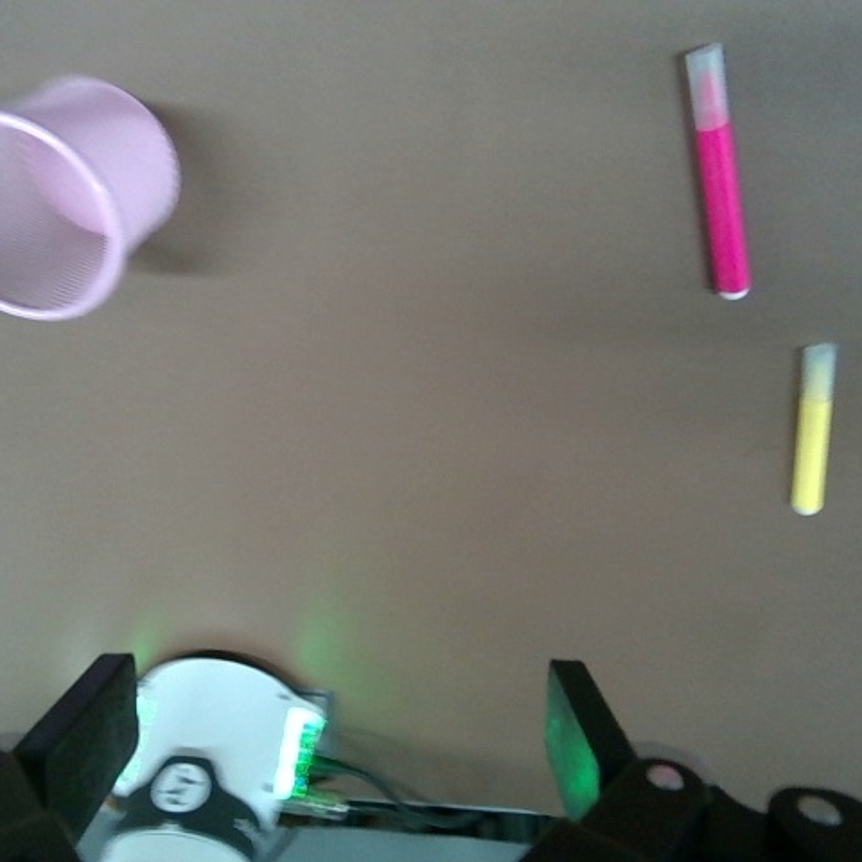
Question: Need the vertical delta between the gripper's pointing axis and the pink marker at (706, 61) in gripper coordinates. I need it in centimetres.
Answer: up by 22.3

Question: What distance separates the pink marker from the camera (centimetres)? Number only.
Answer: 32.2

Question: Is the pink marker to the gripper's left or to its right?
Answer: right

